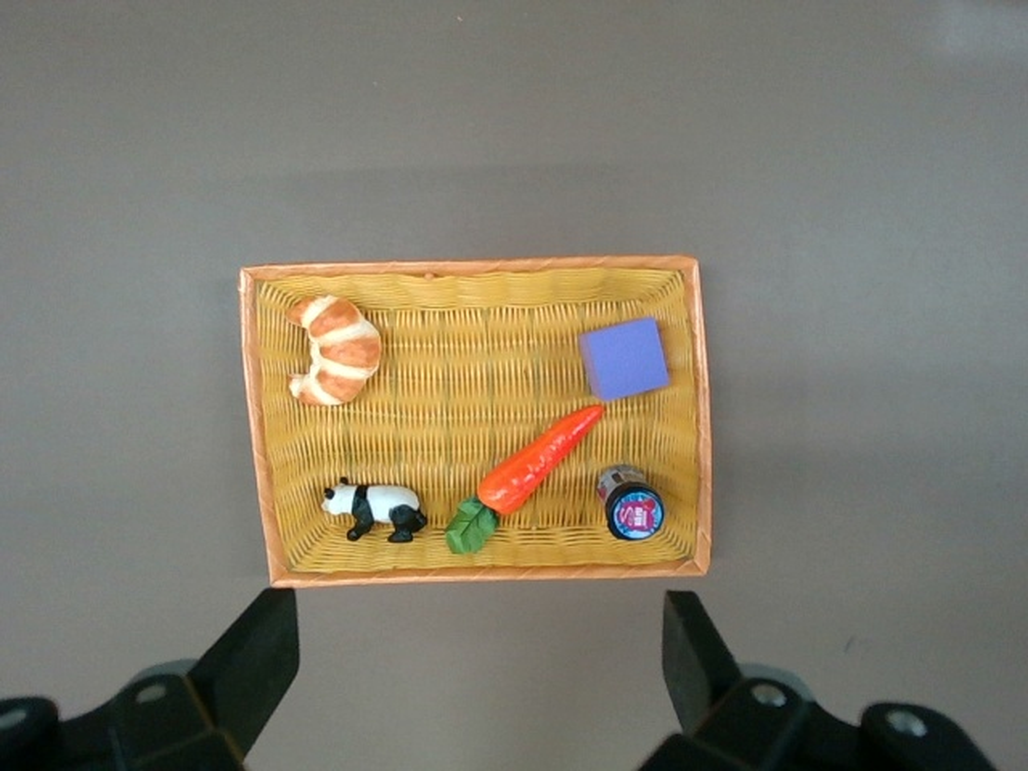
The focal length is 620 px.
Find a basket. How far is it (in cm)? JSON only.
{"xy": [479, 370], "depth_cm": 59.7}
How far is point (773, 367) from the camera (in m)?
0.607
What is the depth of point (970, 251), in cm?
60.0
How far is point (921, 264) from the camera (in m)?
0.601
